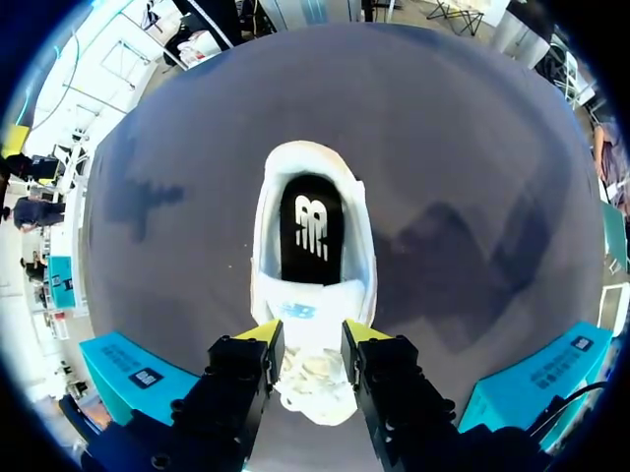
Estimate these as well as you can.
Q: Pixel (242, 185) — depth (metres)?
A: Estimated at 0.249 m.
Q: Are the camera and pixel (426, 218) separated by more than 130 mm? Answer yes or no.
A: yes
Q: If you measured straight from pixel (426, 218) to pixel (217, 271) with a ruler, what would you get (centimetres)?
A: It comes to 26.5 cm.
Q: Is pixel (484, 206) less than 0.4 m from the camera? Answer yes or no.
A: yes
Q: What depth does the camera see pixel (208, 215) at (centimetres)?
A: I'd estimate 25.8 cm.
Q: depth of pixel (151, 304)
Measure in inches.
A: It's 11.1 in away.
